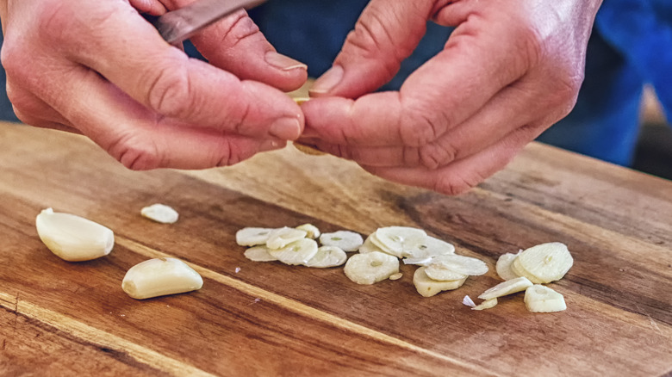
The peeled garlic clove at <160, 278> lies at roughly 37.8 cm from the camera.
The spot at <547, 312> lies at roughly 37.8 cm from the camera.
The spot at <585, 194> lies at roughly 47.9 cm from the camera.
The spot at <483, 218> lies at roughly 45.1 cm from the camera.
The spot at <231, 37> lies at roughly 37.3 cm from the camera.
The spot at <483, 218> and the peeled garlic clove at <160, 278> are 14.6 cm apart.
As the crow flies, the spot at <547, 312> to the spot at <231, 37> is 14.8 cm.
